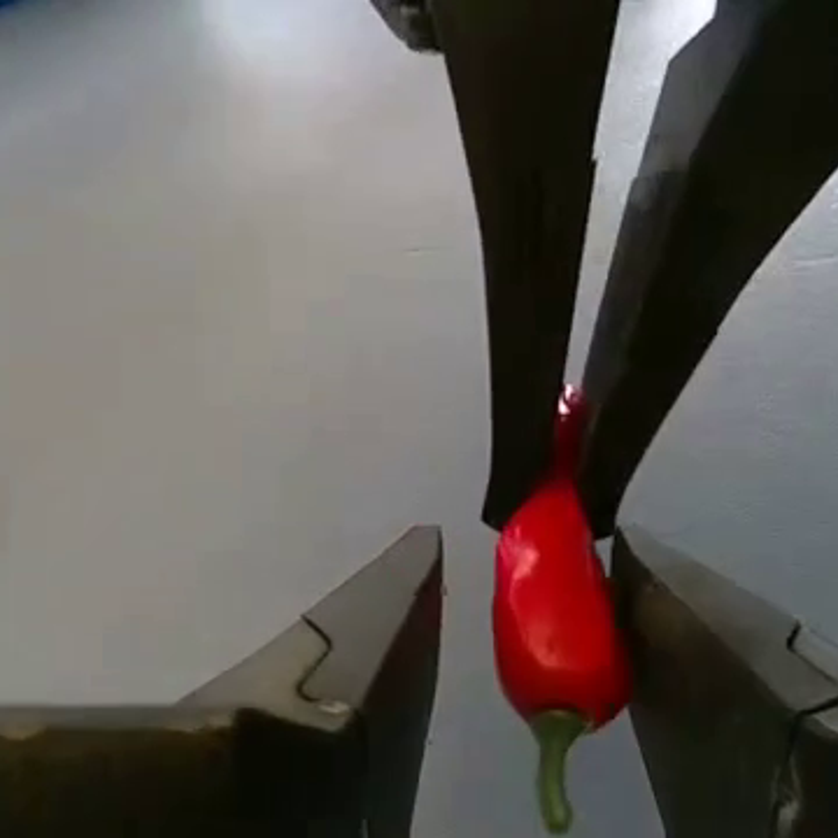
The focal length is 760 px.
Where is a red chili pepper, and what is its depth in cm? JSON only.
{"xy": [557, 643], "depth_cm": 8.5}
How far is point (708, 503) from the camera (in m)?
0.15
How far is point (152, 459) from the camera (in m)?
0.16
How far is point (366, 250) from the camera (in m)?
0.20
